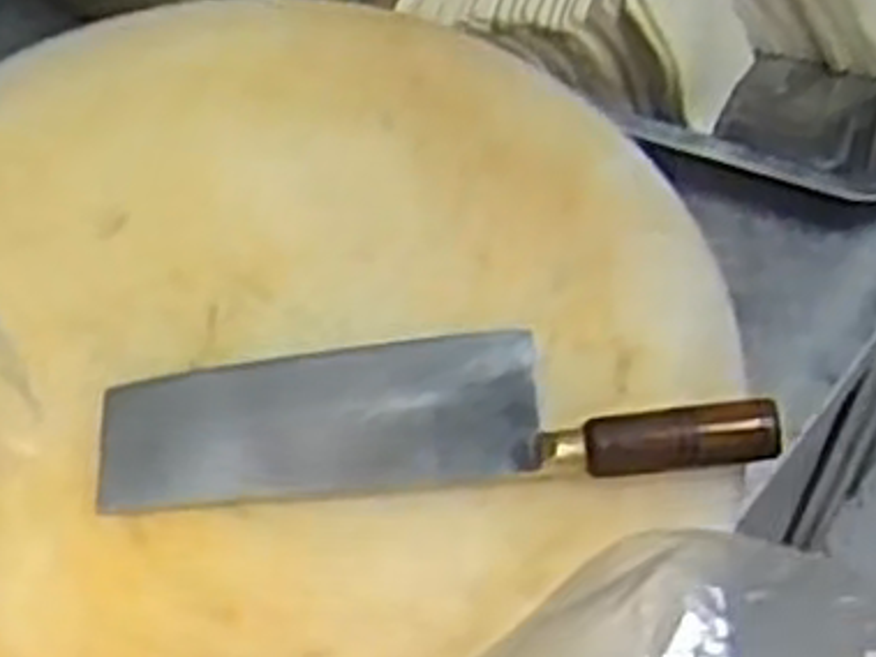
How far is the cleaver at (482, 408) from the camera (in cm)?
75.1
